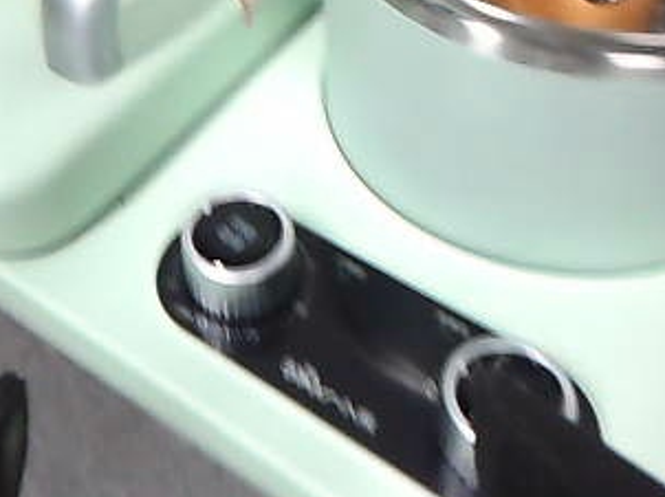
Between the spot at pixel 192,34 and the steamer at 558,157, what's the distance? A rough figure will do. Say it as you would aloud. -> Twelve centimetres.
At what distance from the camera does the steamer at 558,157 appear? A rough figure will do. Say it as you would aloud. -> Twenty-six centimetres.
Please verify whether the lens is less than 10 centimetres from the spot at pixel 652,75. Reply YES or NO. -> NO.
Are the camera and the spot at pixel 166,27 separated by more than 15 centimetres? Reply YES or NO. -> YES.
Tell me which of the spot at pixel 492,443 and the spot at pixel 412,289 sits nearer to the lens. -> The spot at pixel 492,443.
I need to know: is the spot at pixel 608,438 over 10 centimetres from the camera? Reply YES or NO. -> YES.
